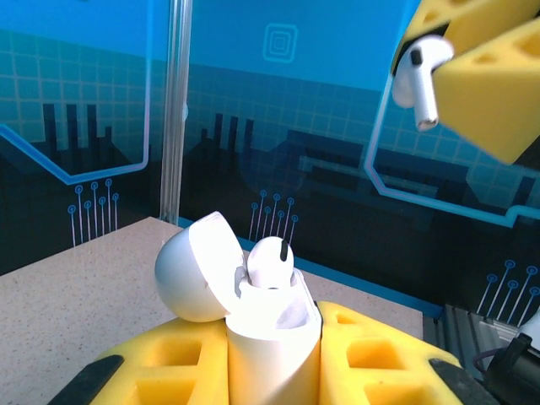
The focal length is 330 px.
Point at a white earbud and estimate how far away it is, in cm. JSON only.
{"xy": [271, 261], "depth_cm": 9.8}
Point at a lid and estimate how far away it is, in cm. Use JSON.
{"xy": [201, 261], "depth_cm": 7.6}
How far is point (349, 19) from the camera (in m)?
0.641
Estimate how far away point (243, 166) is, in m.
0.822
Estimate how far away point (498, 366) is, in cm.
36.1
